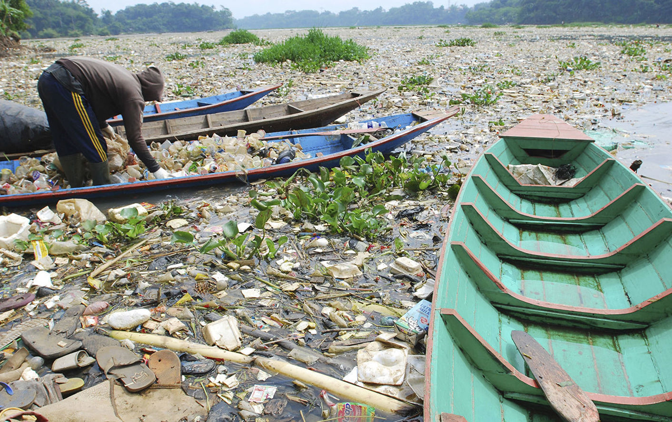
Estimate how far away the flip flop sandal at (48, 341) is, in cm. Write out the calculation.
Endpoints: (22, 332), (73, 352)
Actual size ≈ 34.9 cm
Size in the image = √((73 − 22)² + (352 − 332)²) = 55 px
Focal length ≈ 400 px
Distance from the camera = focal length × actual size ÷ size in the image = 400 × 34.9 ÷ 55 = 253.8 cm
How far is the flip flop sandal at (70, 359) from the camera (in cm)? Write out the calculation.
Endpoints: (52, 370), (93, 357)
Actual size ≈ 26.5 cm
Size in the image = √((93 − 52)² + (370 − 357)²) = 43 px
Distance from the camera = focal length × actual size ÷ size in the image = 400 × 26.5 ÷ 43 = 246.5 cm
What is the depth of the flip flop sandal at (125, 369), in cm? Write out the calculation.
Endpoints: (102, 347), (143, 389)
Actual size ≈ 35.1 cm
Size in the image = √((143 − 102)² + (389 − 347)²) = 59 px
Distance from the camera = focal length × actual size ÷ size in the image = 400 × 35.1 ÷ 59 = 238.0 cm
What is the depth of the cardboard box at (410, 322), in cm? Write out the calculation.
Endpoints: (430, 302), (399, 338)
Actual size ≈ 32.8 cm
Size in the image = √((430 − 399)² + (338 − 302)²) = 48 px
Distance from the camera = focal length × actual size ÷ size in the image = 400 × 32.8 ÷ 48 = 273.3 cm
